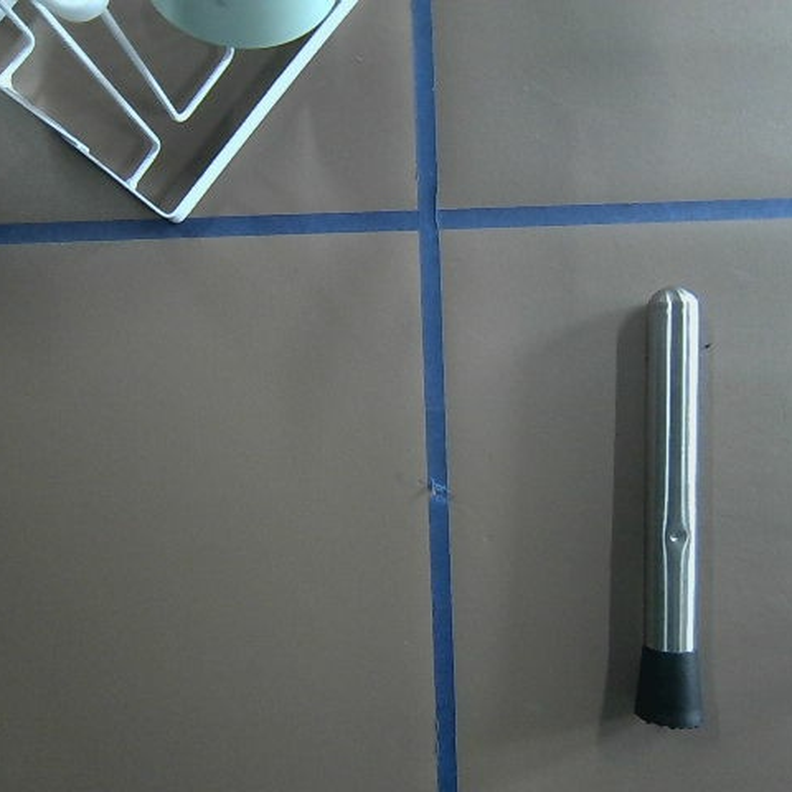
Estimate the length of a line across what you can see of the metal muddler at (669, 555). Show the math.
Real span ≈ 20.8 cm
Edges: (669, 289), (669, 726)
Apparent span = 726 - 289 = 437 px
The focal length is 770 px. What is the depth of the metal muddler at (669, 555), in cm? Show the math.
Depth = focal length × real span / apparent span = 770 × 20.8 / 437 = 36.6 cm
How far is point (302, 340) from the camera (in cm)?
37.8
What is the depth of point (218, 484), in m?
0.38
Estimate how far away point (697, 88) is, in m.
0.38
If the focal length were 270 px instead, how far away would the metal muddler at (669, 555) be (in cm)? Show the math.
Depth = focal length × real span / apparent span = 270 × 20.8 / 437 = 12.9 cm
